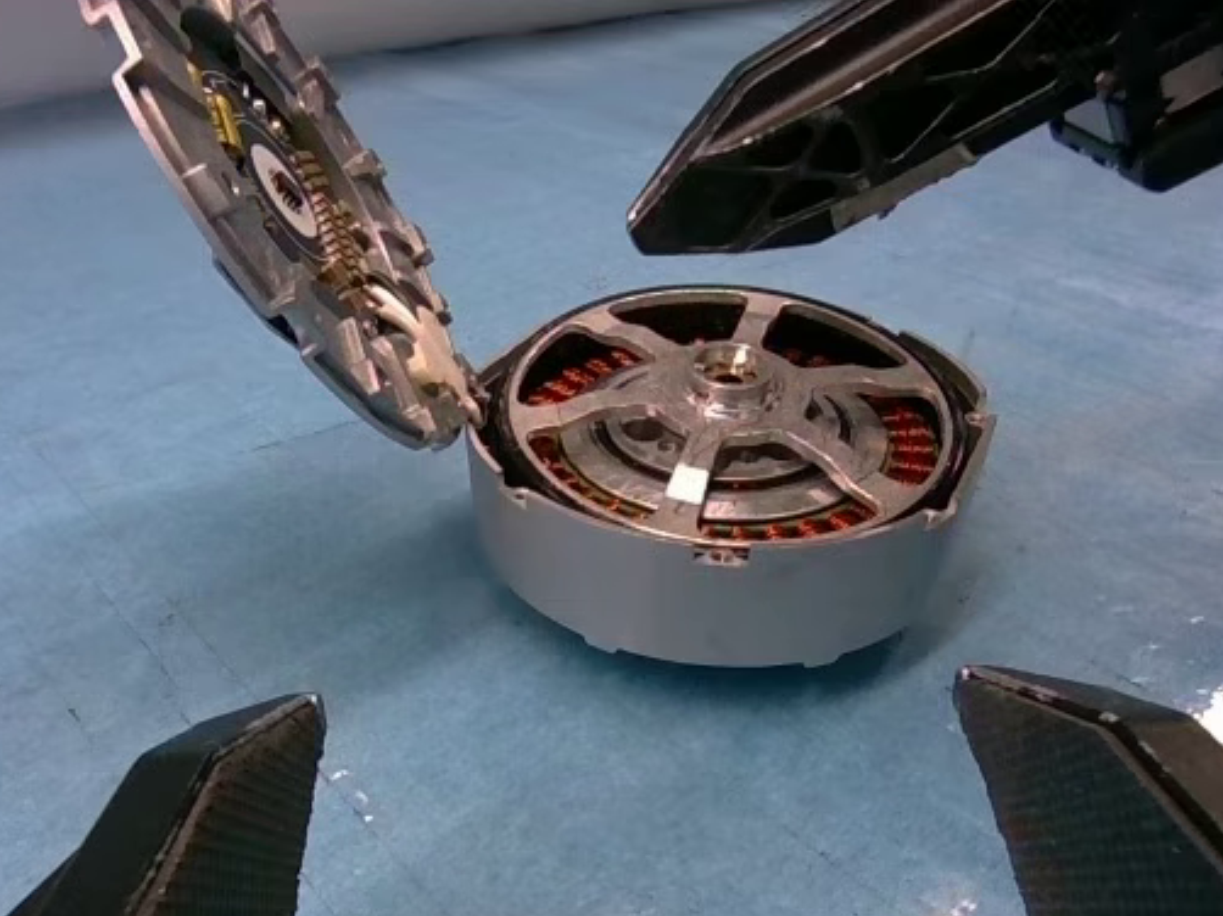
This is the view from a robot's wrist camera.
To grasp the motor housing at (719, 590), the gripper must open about 0.081 m.
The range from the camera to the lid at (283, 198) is 0.145 m.
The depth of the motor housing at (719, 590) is 0.146 m.
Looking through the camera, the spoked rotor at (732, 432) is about 0.164 m away.
